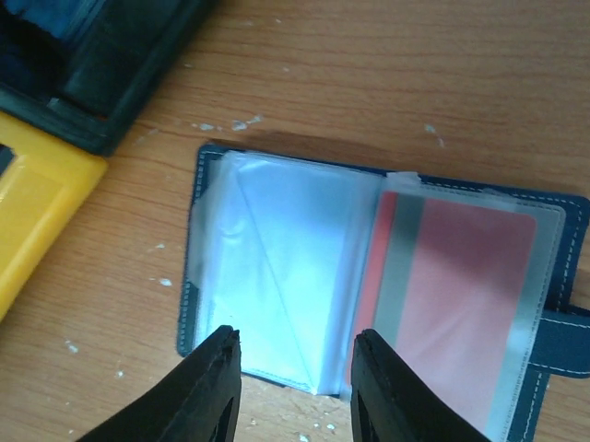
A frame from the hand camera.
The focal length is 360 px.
Would you say the red card at pixel x=452, y=304 is left or right of the gripper?
right
How far is the red card at pixel x=452, y=304 from where the picture was taken? (in millimetres) Just the number.
131
